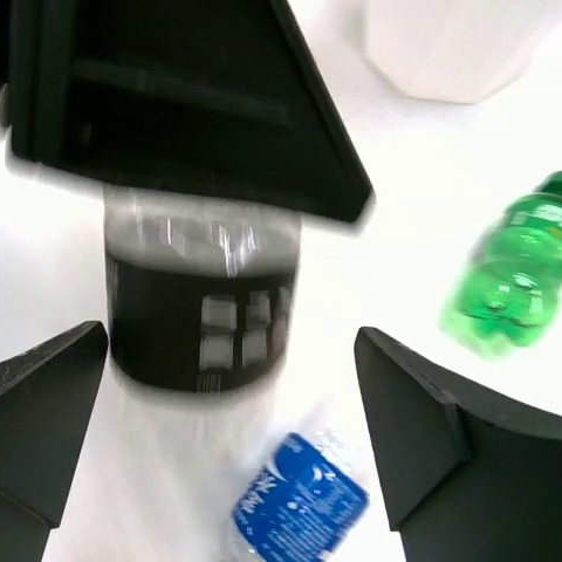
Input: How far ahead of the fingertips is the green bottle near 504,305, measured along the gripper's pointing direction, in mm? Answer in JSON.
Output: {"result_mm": 103}
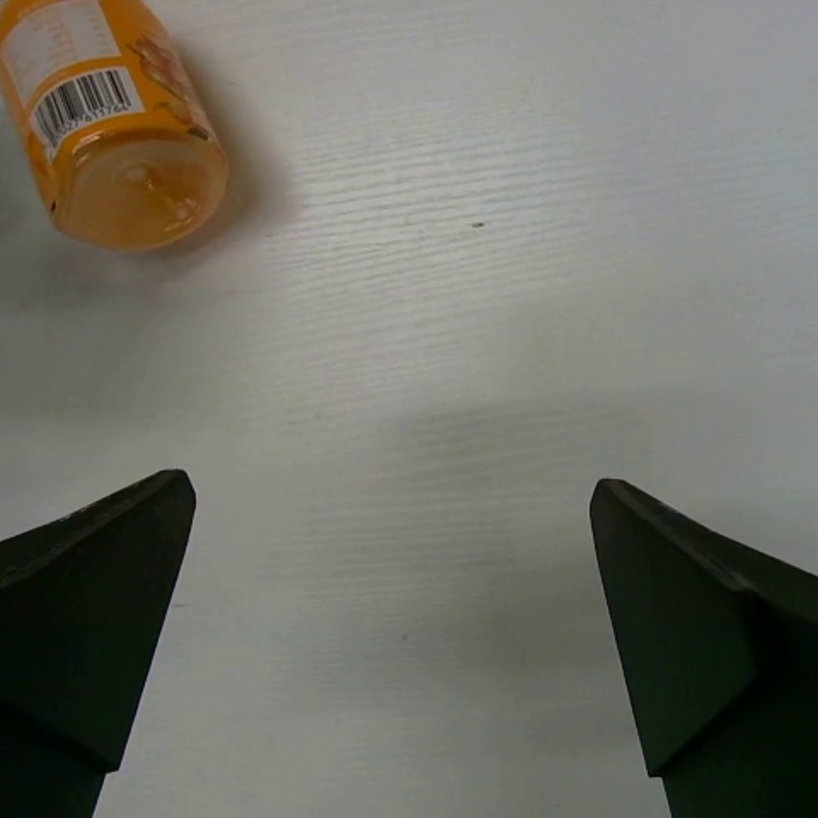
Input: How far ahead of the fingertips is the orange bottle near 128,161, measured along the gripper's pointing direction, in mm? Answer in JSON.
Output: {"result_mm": 130}
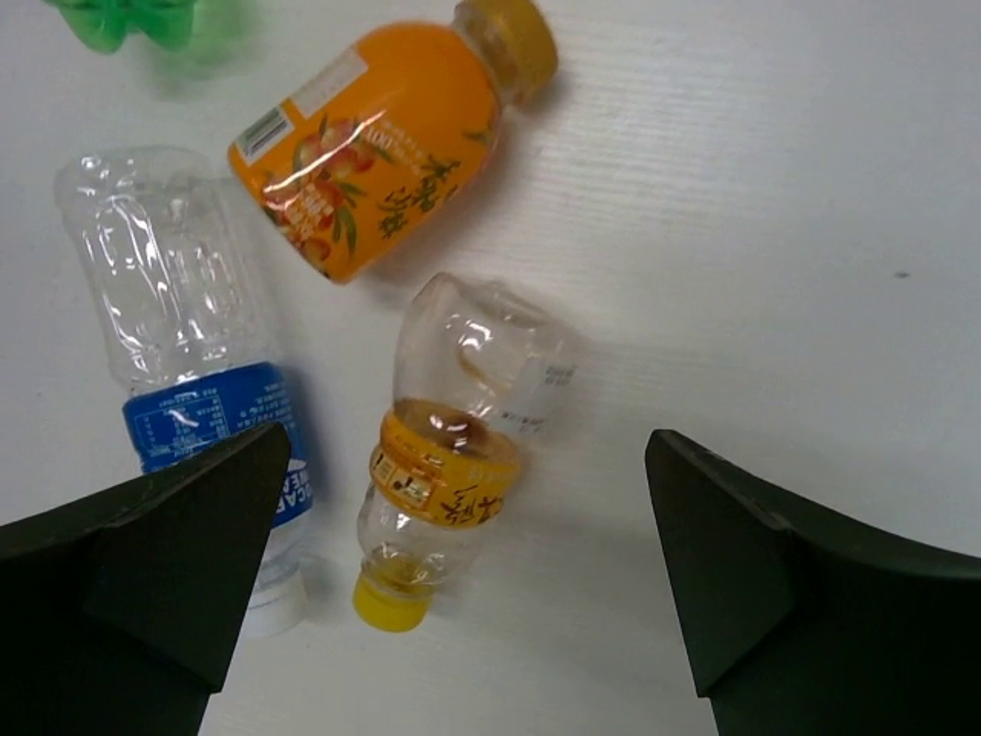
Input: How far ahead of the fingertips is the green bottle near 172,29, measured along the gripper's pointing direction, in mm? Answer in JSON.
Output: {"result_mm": 186}
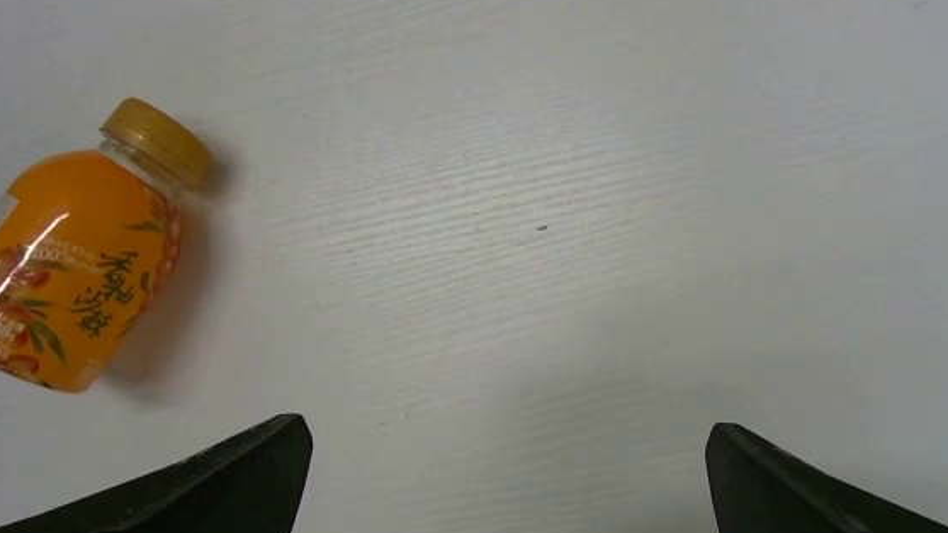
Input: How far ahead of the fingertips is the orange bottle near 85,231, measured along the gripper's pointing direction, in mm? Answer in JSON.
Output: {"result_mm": 117}
